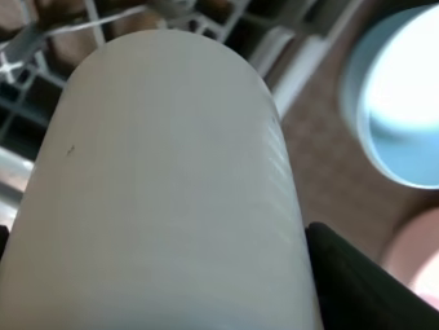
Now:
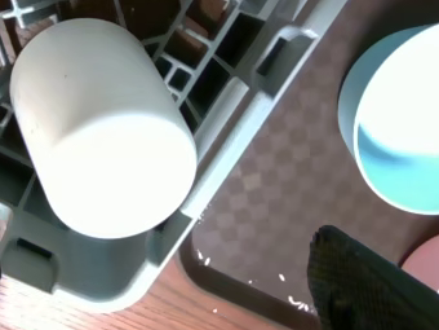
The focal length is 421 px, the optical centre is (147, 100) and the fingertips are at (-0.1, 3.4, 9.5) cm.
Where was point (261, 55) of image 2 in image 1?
[304, 4]
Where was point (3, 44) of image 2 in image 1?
[26, 3]
